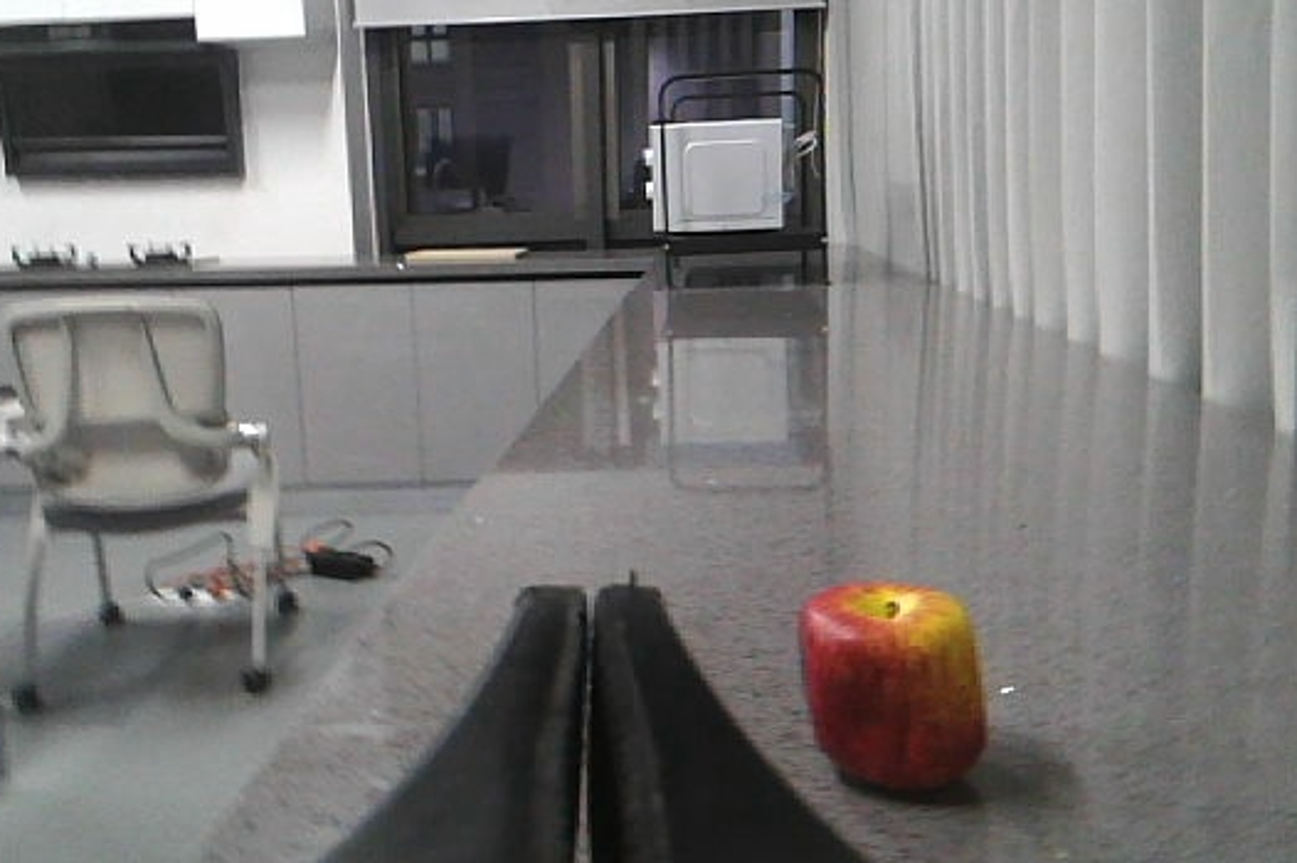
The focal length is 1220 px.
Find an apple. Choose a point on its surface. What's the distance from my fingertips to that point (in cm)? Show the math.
Where the fingertips would meet: at (592, 676), depth: about 12.0 cm
Apple: at (891, 684), depth: about 41.9 cm
Ahead = object depth - fingertip depth = 41.9 - 12.0 = 29.9 cm
Right of the fingertips: about 10.3 cm
Down from the fingertips: about 7.7 cm
Total distance = sqrt(ahead^2 + right^2 + down^2) = sqrt(29.9^2 + 10.3^2 + 7.7^2) = 32.5 cm
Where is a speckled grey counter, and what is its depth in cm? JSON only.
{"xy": [1187, 632], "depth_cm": 57.8}
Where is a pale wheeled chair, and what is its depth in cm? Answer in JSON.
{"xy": [126, 420], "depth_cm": 259.6}
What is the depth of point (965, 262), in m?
2.312
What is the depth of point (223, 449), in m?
2.659
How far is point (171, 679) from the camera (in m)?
2.796
